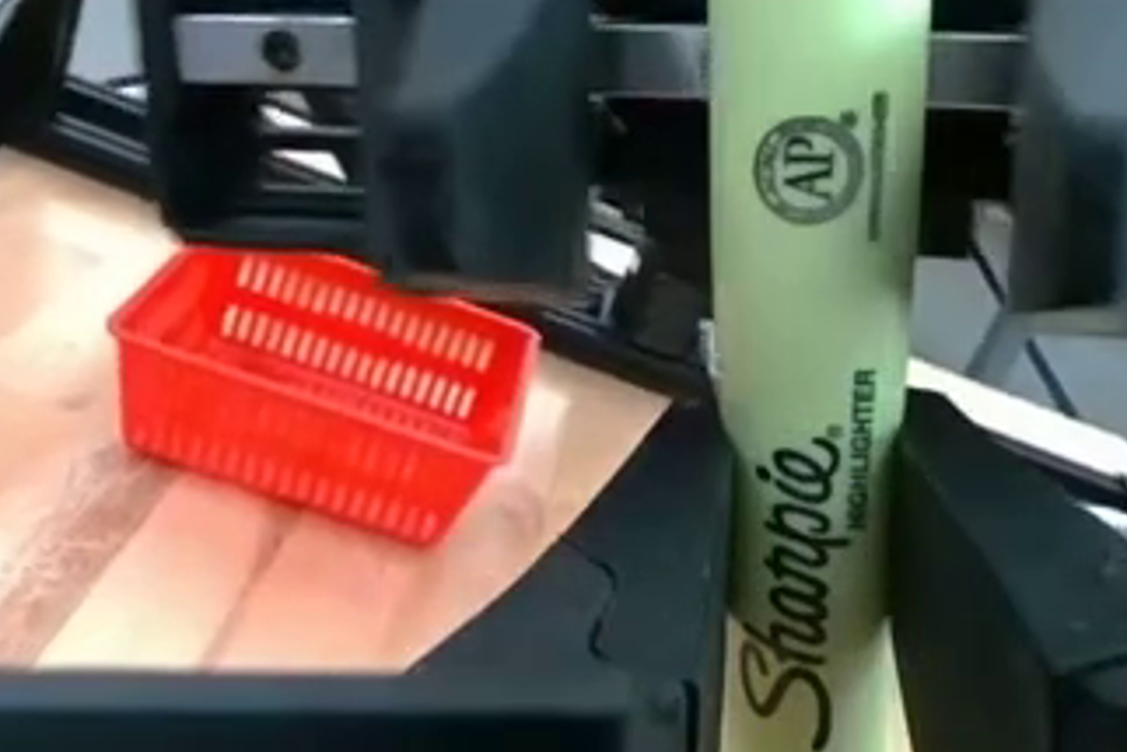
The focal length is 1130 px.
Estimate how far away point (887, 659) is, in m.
0.098
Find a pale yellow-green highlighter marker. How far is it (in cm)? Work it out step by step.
Location: (813, 351)
Edge pixels: (712, 349), (908, 349)
Apparent size = 908 - 712 = 196 px
Actual size: about 1.6 cm
Distance = focal length * actual size / apparent size = 1130 * 1.6 / 196 = 9.2 cm
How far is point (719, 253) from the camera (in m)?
0.092
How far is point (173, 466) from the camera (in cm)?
42.6
